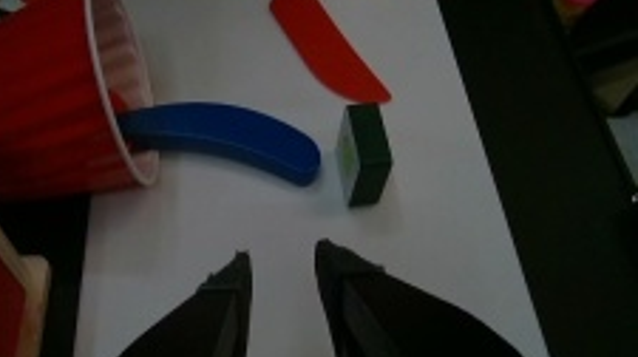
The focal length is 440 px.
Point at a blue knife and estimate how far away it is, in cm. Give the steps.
Position in the image: (219, 134)
Edge pixels: (132, 113), (319, 158)
Size in the image = √((319 − 132)² + (158 − 113)²) = 192 px
True size ≈ 11.0 cm
Distance = focal length × true size / size in the image = 440 × 11.0 / 192 = 25.2 cm
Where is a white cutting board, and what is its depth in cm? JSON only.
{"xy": [483, 287], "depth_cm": 24.3}
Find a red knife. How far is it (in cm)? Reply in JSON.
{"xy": [316, 38], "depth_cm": 31.4}
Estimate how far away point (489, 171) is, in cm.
27.7
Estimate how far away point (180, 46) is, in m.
0.307
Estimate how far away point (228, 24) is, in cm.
31.9
